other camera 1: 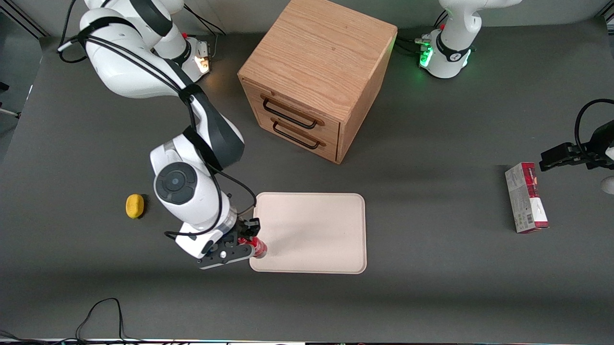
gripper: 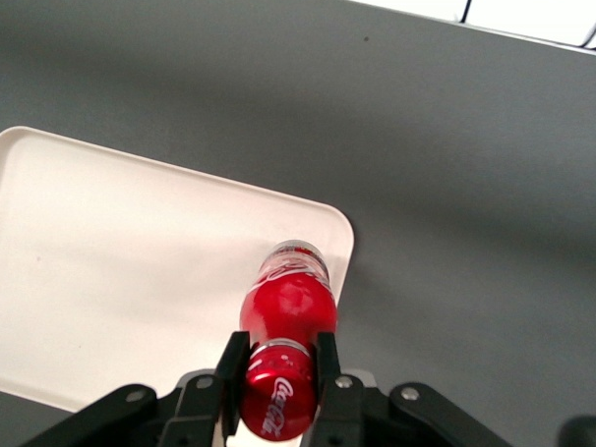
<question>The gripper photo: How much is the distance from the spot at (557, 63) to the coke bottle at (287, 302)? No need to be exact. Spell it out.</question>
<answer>thirty-six centimetres</answer>
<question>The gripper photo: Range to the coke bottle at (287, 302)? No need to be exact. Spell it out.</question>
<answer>seventeen centimetres</answer>
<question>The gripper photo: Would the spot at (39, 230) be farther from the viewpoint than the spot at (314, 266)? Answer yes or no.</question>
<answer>yes</answer>
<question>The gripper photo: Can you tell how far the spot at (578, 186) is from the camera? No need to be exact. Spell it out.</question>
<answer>thirty-five centimetres</answer>
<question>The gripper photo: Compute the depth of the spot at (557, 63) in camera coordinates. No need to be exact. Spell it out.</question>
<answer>thirty-five centimetres</answer>
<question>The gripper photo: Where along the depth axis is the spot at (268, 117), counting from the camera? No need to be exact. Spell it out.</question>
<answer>thirty-six centimetres</answer>
